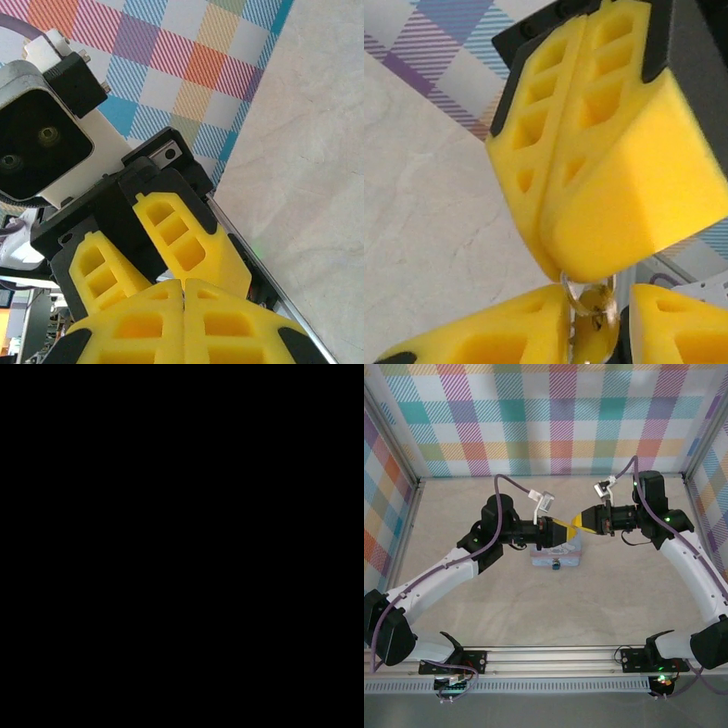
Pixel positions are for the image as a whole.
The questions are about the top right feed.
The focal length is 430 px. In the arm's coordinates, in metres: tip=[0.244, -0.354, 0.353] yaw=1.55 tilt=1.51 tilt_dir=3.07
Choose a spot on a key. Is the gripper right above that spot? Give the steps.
Key: pixel (594, 315)
Spot straight below the gripper: (600, 306)
Gap right in the image ≈ -0.006 m
Gap up in the image ≈ -0.009 m
Image right, in the arm's axes = (cos(yaw), sin(yaw)) = (cos(1.55), sin(1.55)) = (0.021, 1.000)
Image up, in the arm's axes = (-sin(yaw), cos(yaw)) = (-1.000, 0.021)
Move = gap right · image right + gap up · image up = -0.006 · (0.021, 1.000) + (-0.009) · (-1.000, 0.021) = (0.009, -0.006) m
Target = tip + move = (0.244, -0.354) + (0.009, -0.006) = (0.253, -0.360) m
Distance to move = √(0.009² + (-0.006)²) = 0.011 m
Lined up (within 0.02 m)? 0.011 < 0.02, so yes
